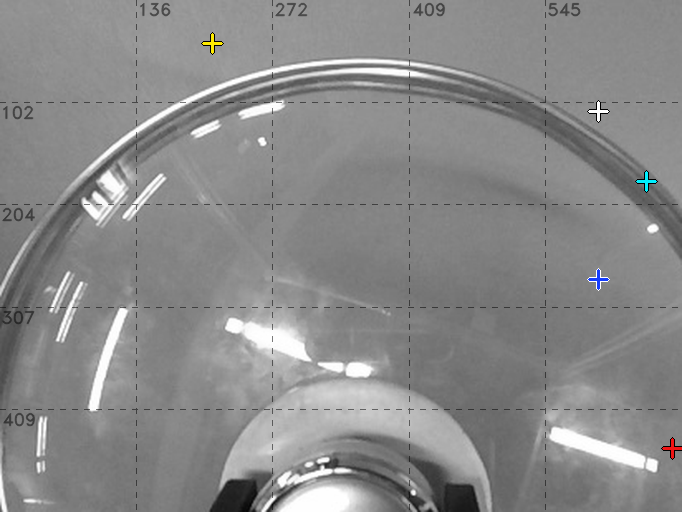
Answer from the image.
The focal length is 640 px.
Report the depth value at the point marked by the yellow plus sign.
Roughly 350 mm.
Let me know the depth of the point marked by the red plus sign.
I'd say 352 mm.
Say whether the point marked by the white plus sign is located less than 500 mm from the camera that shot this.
Yes
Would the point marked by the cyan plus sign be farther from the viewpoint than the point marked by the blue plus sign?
No
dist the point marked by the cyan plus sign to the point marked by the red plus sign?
The distance is about 240 mm.
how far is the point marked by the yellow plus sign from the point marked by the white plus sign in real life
My estimate is 212 mm.
